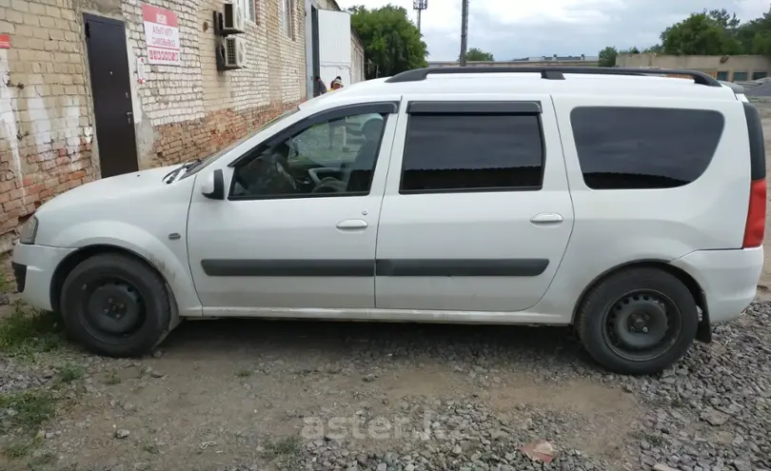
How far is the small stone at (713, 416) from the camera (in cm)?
329.0
